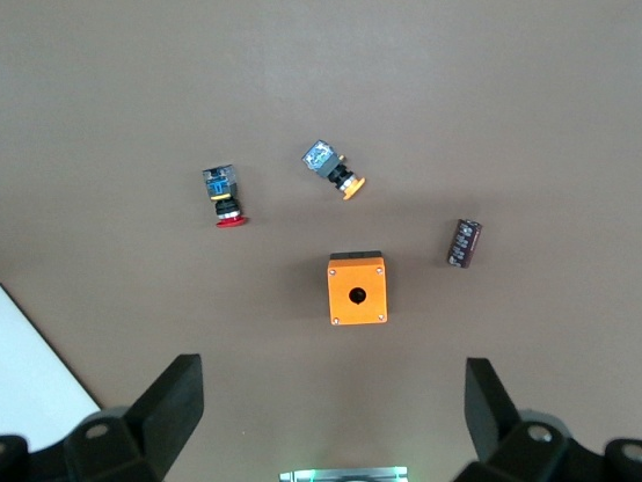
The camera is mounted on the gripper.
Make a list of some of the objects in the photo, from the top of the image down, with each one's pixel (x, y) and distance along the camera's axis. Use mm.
1. small black relay: [465, 240]; 595 mm
2. orange square box: [356, 280]; 561 mm

